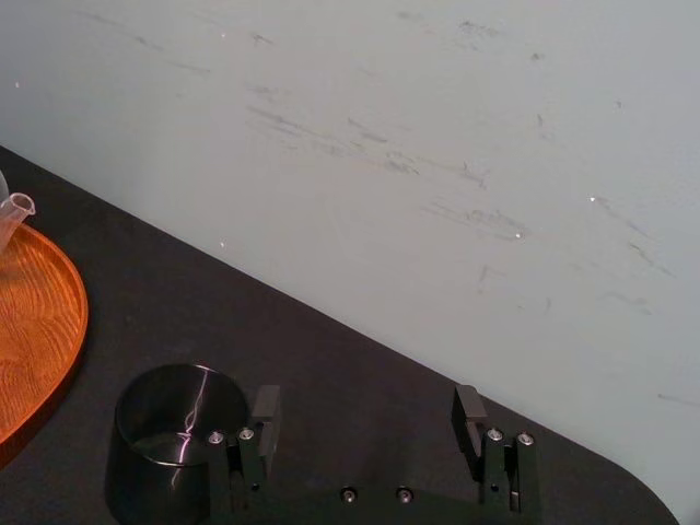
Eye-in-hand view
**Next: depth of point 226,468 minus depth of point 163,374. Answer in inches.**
-3.6 inches.

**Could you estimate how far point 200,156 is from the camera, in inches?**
17.3 inches.

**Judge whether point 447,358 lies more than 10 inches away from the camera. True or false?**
True.

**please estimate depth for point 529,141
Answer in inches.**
13.7 inches.

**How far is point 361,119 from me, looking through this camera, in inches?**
15.0 inches.

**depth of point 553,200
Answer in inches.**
14.1 inches.

